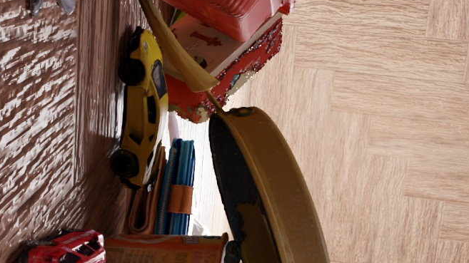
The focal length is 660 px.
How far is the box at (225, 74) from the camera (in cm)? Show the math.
Endpoints: (165, 58), (271, 58)
True size ≈ 11.6 cm
Size in pixels = 271 - 165 = 106 px
Depth = focal length · true size / size in pixels = 660 · 11.6 / 106 = 72.2 cm
